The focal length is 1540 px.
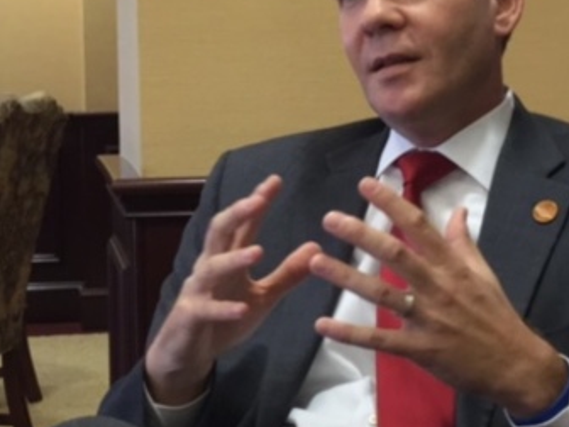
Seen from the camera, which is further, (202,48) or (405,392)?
(202,48)

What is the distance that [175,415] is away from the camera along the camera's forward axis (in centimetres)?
171

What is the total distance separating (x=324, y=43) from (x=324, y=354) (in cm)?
126

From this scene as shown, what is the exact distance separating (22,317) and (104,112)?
2346 mm

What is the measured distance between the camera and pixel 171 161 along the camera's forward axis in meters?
2.95

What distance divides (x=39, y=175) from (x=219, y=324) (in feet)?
10.3

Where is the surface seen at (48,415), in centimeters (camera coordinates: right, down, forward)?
(-81, 69, 527)

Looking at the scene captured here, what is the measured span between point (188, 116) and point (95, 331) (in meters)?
4.07

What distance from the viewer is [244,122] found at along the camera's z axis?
2.96m

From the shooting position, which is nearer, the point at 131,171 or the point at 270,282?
the point at 270,282

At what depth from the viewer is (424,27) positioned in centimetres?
176

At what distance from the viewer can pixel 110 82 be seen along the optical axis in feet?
23.0

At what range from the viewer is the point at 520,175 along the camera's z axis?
179 centimetres

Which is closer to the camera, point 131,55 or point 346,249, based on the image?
point 346,249

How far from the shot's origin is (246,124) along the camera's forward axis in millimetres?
2961

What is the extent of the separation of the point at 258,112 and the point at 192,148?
5.7 inches

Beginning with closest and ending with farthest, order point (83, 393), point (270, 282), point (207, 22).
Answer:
1. point (270, 282)
2. point (207, 22)
3. point (83, 393)

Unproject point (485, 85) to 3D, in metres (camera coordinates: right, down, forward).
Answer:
(0.24, -0.15, 1.83)

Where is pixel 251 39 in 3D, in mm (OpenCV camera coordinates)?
(-63, -332, 2944)

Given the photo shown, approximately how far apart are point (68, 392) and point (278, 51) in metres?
2.97

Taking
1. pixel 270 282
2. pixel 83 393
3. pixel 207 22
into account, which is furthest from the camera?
pixel 83 393

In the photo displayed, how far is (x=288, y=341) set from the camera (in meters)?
1.80

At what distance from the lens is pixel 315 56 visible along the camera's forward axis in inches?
117
